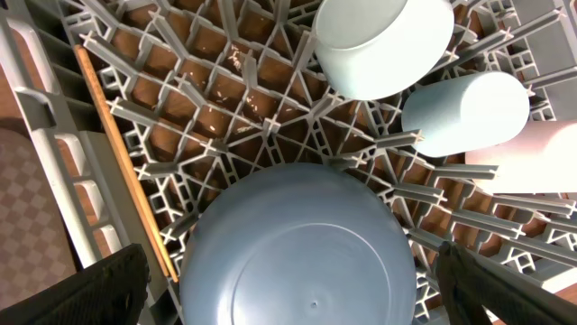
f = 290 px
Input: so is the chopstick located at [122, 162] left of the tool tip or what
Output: Yep.
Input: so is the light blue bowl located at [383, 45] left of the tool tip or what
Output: Nope.
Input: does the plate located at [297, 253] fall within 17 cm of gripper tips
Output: Yep.
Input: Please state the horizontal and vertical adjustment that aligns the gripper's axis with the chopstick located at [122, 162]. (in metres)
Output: left 0.160, down 0.047
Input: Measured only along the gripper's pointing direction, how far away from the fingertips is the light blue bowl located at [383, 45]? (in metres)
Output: 0.162
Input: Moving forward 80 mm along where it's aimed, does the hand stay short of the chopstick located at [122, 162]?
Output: Yep.
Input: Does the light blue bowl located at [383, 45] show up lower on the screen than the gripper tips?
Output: Nope.
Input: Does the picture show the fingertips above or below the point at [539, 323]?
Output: Above.
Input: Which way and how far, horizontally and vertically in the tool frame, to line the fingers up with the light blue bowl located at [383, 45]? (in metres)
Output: right 0.072, up 0.059
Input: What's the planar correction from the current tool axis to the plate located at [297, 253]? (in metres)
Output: right 0.008, down 0.073
